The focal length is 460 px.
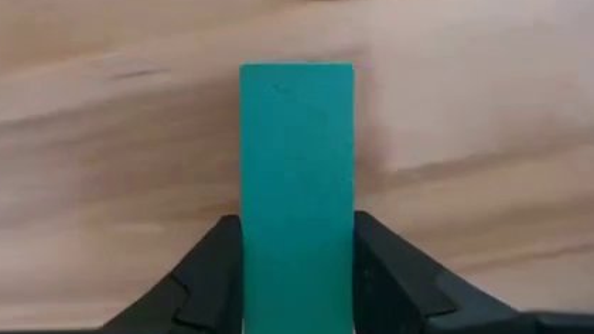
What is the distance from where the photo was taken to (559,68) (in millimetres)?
126

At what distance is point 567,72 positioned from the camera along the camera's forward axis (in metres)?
0.126

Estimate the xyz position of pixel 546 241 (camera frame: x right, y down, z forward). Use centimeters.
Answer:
(6.8, 2.0, 13.3)

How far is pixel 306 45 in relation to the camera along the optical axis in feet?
0.389

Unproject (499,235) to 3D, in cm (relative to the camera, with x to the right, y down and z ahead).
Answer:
(5.5, 1.9, 13.1)

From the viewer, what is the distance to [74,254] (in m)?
0.122

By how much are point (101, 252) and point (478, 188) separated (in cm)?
10.5

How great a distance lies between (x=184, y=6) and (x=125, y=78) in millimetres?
25

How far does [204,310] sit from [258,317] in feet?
0.106

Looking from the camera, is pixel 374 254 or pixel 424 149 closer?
pixel 374 254

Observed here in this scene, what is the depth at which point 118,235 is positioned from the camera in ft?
0.403

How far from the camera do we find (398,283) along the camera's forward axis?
73 millimetres

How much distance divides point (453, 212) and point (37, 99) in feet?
0.382

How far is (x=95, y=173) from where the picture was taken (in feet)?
0.394

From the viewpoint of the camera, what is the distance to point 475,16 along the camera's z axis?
0.401 ft

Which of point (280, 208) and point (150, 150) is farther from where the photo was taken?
point (150, 150)

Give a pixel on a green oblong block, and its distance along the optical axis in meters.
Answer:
(296, 183), 0.093 meters
